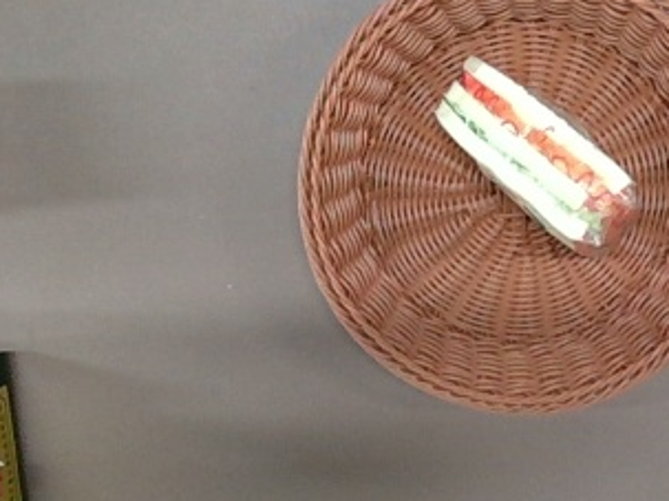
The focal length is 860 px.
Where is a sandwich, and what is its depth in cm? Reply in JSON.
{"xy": [535, 153], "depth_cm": 49.9}
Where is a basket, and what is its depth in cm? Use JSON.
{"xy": [407, 301], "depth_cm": 60.6}
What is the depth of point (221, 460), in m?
0.655
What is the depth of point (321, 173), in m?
0.552
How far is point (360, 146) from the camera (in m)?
0.575
